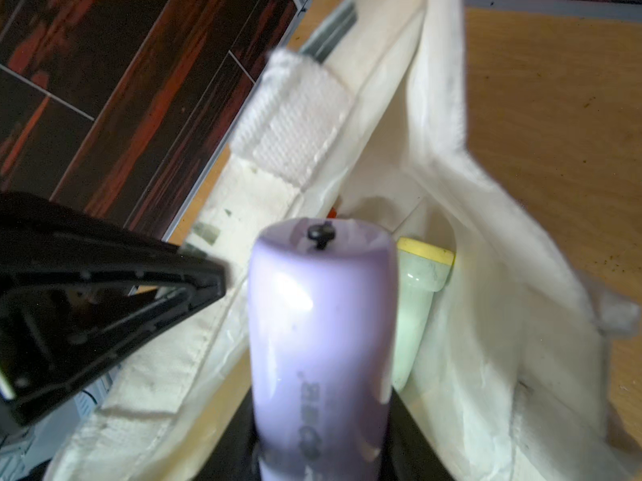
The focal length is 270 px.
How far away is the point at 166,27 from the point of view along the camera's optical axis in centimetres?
39.0

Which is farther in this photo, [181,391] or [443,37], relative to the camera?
[181,391]

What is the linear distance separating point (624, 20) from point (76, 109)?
2.152ft

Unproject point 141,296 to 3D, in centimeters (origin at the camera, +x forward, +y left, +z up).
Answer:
(10.7, 7.3, -2.1)

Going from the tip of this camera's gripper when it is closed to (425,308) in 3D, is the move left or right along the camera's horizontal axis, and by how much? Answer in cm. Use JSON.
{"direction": "right", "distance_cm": 8.2}

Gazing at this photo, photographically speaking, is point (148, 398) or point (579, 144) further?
point (579, 144)

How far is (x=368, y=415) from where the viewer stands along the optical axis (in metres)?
0.066

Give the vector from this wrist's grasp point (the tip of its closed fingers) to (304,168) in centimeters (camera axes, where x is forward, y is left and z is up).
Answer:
(0.8, 0.7, 7.6)

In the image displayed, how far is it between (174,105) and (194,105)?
0.033 metres

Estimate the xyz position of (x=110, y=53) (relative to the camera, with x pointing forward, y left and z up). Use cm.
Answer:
(36.1, 29.3, 24.2)

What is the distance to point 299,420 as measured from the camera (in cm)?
6.5

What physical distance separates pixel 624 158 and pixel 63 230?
40.7 cm

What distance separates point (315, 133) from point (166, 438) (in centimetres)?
14.4

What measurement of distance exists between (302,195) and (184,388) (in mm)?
100

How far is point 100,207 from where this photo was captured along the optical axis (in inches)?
17.24

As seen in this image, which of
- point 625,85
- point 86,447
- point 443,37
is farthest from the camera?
point 625,85

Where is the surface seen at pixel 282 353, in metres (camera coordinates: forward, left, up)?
(0.062, 0.009, -0.024)

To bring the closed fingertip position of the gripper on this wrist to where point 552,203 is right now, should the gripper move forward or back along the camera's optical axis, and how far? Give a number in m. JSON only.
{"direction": "forward", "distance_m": 0.175}

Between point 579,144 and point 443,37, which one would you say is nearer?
point 443,37

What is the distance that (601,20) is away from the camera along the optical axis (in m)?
0.294

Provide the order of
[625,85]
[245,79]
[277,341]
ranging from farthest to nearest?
1. [245,79]
2. [625,85]
3. [277,341]

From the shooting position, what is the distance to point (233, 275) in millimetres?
118

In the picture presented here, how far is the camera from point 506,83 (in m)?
0.316

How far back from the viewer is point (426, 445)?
0.222 ft

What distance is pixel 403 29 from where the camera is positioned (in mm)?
88

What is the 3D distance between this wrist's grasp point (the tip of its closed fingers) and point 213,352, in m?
0.061

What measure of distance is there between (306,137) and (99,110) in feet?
1.471
